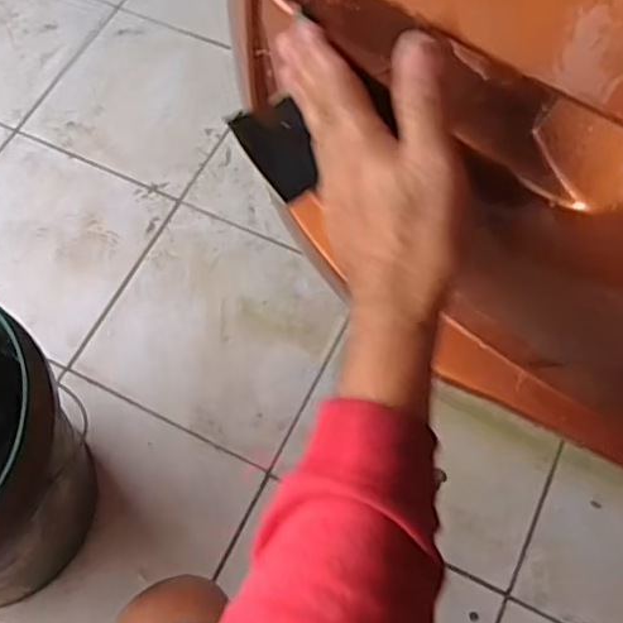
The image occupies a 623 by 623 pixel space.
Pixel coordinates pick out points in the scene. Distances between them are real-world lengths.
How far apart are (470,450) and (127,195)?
0.600 m

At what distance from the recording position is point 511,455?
88.8 centimetres

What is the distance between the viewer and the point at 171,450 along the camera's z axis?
87.4cm

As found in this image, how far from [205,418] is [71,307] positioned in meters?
0.246

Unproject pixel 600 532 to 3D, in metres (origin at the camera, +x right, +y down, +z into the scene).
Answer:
(0.334, 0.259, 0.857)

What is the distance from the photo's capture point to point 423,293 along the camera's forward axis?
351 mm

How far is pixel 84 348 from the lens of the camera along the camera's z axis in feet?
3.040

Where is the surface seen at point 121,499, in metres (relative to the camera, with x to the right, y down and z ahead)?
(-0.235, 0.233, 0.847)

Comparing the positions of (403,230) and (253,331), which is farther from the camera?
(253,331)

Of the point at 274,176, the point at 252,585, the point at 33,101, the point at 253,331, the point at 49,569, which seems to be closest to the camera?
the point at 252,585

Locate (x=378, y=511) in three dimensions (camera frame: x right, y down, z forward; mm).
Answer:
(30, 91, 324)

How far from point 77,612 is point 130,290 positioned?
42.2 cm

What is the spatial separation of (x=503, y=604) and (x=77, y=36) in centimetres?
106.6

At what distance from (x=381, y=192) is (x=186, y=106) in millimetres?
841

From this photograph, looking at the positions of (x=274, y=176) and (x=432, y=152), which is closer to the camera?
(x=432, y=152)

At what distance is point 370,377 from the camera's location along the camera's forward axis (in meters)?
0.348

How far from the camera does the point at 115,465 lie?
0.860 meters

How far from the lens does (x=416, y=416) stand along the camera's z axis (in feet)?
1.140

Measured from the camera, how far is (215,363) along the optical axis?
0.936 meters

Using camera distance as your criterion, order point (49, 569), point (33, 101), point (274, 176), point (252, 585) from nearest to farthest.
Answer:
point (252, 585) → point (274, 176) → point (49, 569) → point (33, 101)

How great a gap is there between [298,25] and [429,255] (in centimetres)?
15.9

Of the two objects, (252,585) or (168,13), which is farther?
(168,13)

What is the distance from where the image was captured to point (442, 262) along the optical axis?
347mm
